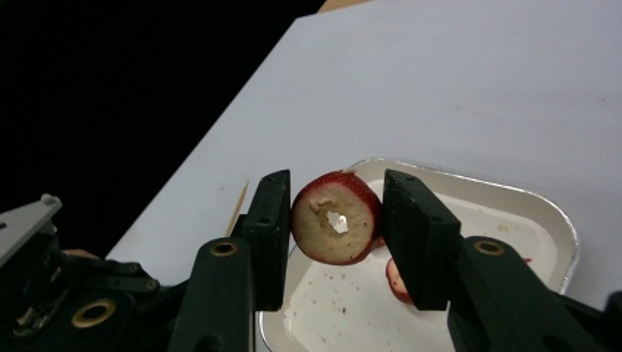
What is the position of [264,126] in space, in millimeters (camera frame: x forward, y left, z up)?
(415, 59, 63)

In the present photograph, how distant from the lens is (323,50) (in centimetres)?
44.0

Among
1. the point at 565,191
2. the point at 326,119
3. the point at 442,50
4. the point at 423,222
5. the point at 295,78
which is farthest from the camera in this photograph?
the point at 295,78

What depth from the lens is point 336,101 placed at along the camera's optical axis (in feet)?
1.14

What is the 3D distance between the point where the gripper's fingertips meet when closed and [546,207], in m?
0.12

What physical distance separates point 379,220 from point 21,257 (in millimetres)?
202

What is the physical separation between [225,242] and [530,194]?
0.518ft

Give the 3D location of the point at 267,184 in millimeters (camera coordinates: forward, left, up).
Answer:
(94, 13, -2)

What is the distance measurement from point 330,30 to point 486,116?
0.31 m

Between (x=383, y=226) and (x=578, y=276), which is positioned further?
(x=578, y=276)

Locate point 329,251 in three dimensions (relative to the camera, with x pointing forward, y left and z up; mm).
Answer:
(84, -5, -20)

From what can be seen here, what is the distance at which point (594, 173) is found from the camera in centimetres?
16.5

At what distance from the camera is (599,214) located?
0.508ft

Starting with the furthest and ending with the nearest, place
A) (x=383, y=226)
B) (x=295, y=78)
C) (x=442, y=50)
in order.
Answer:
(x=295, y=78), (x=442, y=50), (x=383, y=226)

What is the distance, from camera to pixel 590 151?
0.565 ft

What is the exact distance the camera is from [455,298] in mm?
68

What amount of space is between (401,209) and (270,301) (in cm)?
4.0

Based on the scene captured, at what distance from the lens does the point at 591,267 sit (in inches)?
5.74

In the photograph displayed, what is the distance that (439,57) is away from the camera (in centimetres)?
28.8

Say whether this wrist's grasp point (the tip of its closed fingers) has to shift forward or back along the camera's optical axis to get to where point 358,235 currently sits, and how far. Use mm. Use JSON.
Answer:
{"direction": "back", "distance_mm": 31}

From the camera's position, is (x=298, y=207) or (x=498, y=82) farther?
(x=498, y=82)

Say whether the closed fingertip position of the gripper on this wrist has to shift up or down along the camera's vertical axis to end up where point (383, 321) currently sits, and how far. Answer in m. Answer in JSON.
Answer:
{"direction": "down", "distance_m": 0.078}

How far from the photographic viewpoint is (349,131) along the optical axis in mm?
305

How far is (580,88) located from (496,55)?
0.07 m

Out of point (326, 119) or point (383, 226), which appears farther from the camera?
point (326, 119)

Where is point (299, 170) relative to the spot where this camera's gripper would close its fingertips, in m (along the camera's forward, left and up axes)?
(0.205, 0.019, 0.011)

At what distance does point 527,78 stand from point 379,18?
0.23 metres
